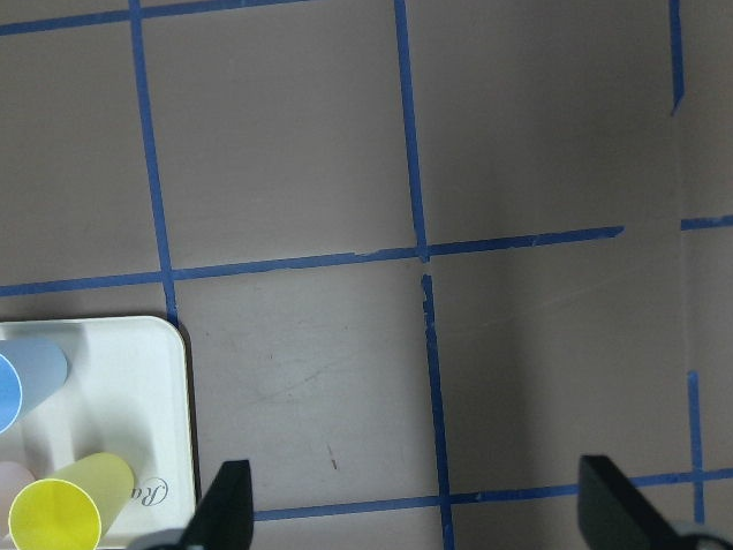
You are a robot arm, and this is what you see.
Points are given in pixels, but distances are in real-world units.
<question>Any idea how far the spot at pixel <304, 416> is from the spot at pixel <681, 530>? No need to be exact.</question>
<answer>roughly 0.38m</answer>
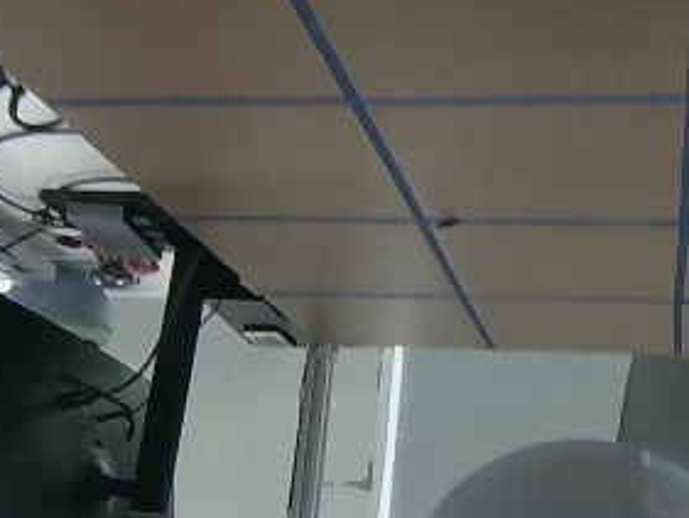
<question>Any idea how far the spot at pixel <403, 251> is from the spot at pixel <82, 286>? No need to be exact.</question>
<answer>roughly 0.59m</answer>
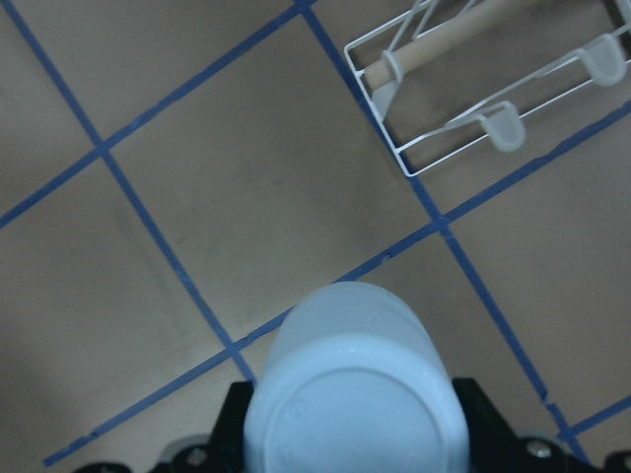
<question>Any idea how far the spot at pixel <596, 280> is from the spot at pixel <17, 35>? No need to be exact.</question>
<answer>roughly 0.60m</answer>
